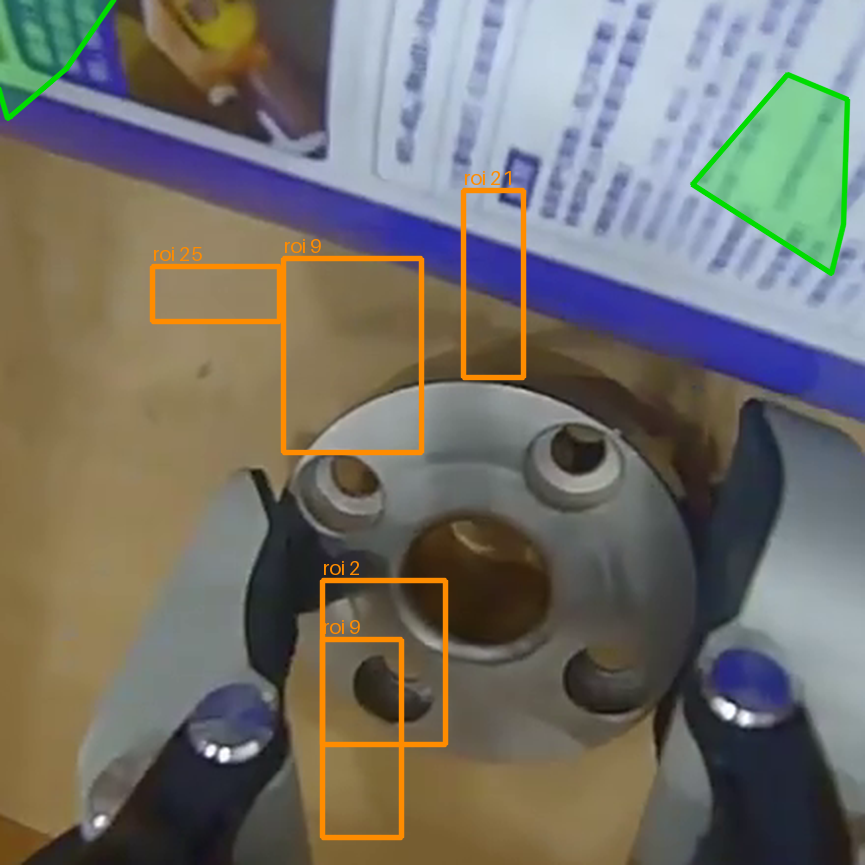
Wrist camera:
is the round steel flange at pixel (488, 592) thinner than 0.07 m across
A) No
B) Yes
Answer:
B
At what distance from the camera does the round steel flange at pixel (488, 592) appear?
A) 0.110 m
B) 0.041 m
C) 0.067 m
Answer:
A
